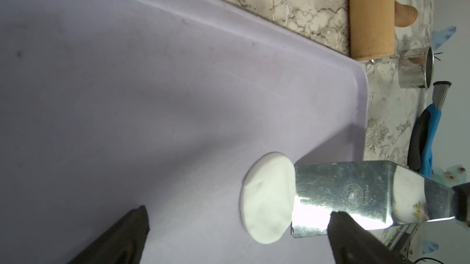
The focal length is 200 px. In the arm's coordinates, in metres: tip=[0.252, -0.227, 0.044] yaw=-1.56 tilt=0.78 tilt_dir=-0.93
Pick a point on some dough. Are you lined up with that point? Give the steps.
Dough: pixel (267, 194)
Going straight down, the gripper lands at: (204, 195)
Gap right in the image ≈ 0.056 m
Gap up in the image ≈ -0.015 m
Image right, in the arm's axes = (cos(yaw), sin(yaw)) = (cos(-1.56), sin(-1.56)) = (0.011, -1.000)
Image up, in the arm's axes = (-sin(yaw), cos(yaw)) = (1.000, 0.011)
Move = gap right × image right + gap up × image up = 0.056 × (0.011, -1.000) + (-0.015) × (1.000, 0.011) = (-0.014, -0.056) m
Goal = tip + move = (0.252, -0.227) + (-0.014, -0.056) = (0.238, -0.283) m
Distance to move = √((-0.014)² + (-0.056)²) = 0.058 m
Lined up (within 0.02 m)? 0.058 ≥ 0.02, so no
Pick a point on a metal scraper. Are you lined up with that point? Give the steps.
Metal scraper: pixel (382, 193)
Going straight down, the gripper lands at: (204, 195)
Gap right in the image ≈ 0.131 m
Gap up in the image ≈ -0.015 m
Image right, in the arm's axes = (cos(yaw), sin(yaw)) = (cos(-1.56), sin(-1.56)) = (0.011, -1.000)
Image up, in the arm's axes = (-sin(yaw), cos(yaw)) = (1.000, 0.011)
Move = gap right × image right + gap up × image up = 0.131 × (0.011, -1.000) + (-0.015) × (1.000, 0.011) = (-0.014, -0.131) m
Goal = tip + move = (0.252, -0.227) + (-0.014, -0.131) = (0.238, -0.358) m
Distance to move = √((-0.014)² + (-0.131)²) = 0.132 m
Lined up (within 0.02 m)? 0.132 ≥ 0.02, so no
